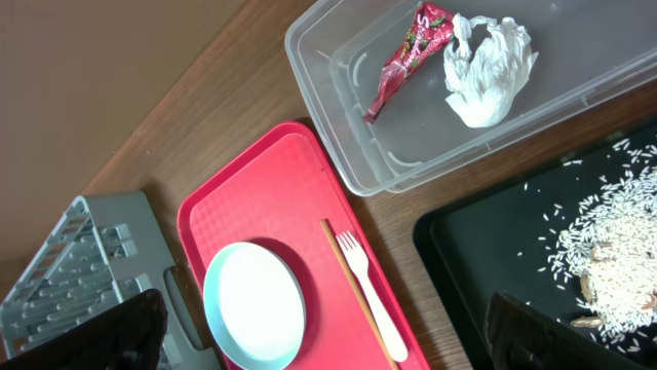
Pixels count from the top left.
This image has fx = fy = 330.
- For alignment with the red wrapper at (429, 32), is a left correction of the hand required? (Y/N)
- N
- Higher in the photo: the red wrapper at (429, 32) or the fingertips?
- The red wrapper at (429, 32) is higher in the photo.
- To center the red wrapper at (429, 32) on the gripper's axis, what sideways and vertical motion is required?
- Shift 10.6 centimeters to the right and 7.2 centimeters up.
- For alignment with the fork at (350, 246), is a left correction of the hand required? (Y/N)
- N
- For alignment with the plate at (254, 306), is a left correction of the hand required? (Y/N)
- Y
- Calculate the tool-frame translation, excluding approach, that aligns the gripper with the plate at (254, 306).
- The sideways and vertical offset from the gripper's axis to the plate at (254, 306) is 10.7 centimeters to the left and 29.6 centimeters down.
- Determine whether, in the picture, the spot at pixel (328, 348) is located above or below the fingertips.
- In the picture, the spot at pixel (328, 348) is below the fingertips.
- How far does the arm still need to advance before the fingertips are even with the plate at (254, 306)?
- Around 29.8 centimeters to go.
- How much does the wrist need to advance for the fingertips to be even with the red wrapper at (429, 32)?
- Estimated 30.6 centimeters.
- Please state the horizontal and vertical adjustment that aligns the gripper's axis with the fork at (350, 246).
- The sideways and vertical offset from the gripper's axis to the fork at (350, 246) is 2.9 centimeters to the right and 16.6 centimeters down.
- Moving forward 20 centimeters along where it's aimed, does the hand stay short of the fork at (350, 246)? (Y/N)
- Y
